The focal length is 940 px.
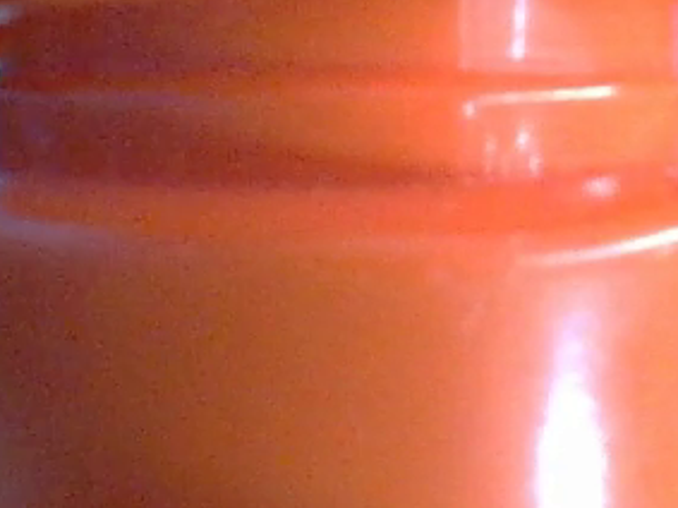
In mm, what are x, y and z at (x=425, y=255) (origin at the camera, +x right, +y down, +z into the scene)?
(4, 0, 44)

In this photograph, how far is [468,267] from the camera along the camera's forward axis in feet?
0.144

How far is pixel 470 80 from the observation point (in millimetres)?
46

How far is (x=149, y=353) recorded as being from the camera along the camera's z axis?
0.045 m

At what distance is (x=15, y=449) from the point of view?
4.9 cm

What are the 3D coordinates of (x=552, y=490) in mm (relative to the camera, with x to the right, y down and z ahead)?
(11, 12, 46)

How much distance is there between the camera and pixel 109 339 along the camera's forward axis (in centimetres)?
4.6

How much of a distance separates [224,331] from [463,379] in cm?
1.2

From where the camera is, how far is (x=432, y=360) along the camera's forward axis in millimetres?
44

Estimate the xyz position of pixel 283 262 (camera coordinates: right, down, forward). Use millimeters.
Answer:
(-3, 0, 44)

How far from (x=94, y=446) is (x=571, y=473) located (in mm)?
24

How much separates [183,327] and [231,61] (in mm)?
13

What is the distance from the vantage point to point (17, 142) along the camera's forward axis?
52mm

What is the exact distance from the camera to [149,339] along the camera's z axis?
0.045 metres

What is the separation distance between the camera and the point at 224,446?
0.045 meters
